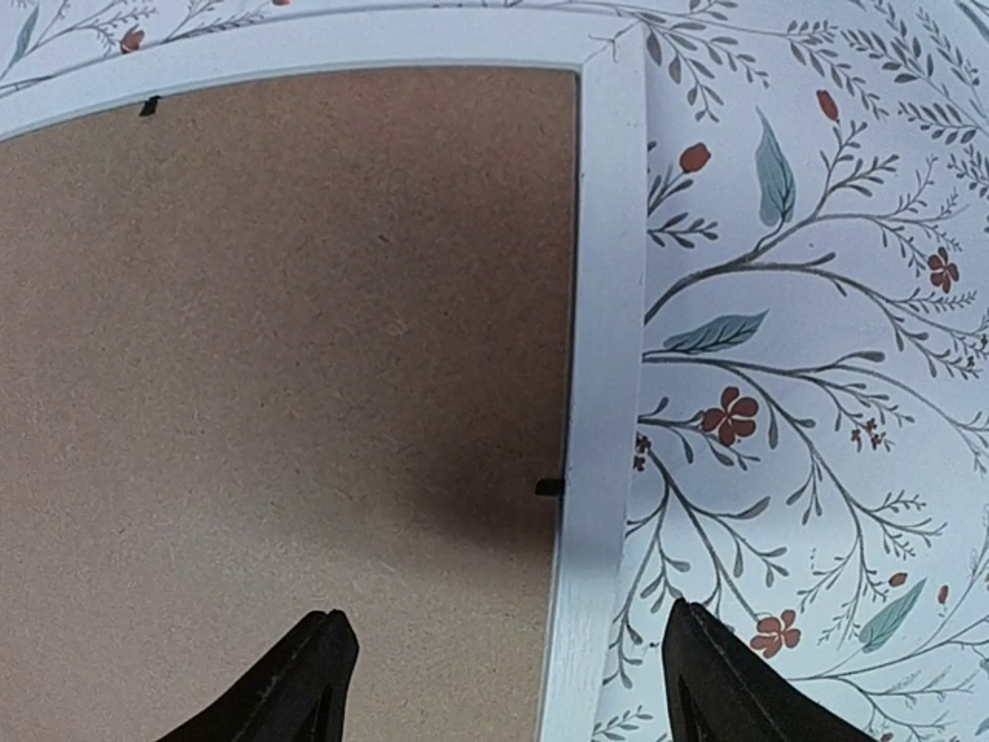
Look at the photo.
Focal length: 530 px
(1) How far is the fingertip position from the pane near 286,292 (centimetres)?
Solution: 9.3 cm
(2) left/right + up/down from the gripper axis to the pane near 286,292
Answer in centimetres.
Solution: 5.3 cm to the left, then 5.2 cm up
